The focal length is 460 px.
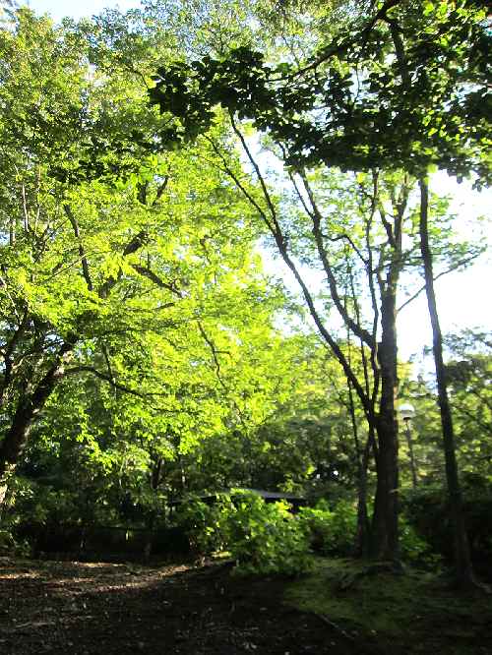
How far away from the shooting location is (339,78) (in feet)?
13.7

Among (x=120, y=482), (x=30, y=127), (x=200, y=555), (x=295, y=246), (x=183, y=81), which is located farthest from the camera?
(x=120, y=482)

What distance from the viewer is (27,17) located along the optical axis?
8.35 m

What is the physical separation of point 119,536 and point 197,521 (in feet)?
17.5

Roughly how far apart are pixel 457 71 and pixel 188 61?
7056 mm

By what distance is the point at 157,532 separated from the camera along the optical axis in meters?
15.0

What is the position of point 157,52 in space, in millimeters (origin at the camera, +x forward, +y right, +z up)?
(9234, -1772, 5535)

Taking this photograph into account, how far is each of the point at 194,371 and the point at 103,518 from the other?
9.23 metres

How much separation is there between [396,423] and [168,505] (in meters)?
11.1

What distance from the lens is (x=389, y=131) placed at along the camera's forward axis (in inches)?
168

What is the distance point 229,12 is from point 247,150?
134 inches

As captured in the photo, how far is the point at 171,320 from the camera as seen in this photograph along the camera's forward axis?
358 inches

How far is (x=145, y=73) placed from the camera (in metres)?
9.32

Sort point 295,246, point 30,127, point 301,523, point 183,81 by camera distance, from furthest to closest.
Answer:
1. point 295,246
2. point 301,523
3. point 30,127
4. point 183,81

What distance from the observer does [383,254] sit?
832 centimetres

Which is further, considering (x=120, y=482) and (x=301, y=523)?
(x=120, y=482)

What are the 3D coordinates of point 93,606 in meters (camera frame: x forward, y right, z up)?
(6.28, -2.08, -3.82)

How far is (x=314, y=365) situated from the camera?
13758 mm

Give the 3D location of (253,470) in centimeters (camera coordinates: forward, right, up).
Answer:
(2053, 33, -641)

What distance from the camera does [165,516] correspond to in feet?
51.0

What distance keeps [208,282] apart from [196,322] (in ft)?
4.38

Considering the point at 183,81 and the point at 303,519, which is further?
the point at 303,519

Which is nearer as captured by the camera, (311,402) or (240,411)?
(240,411)
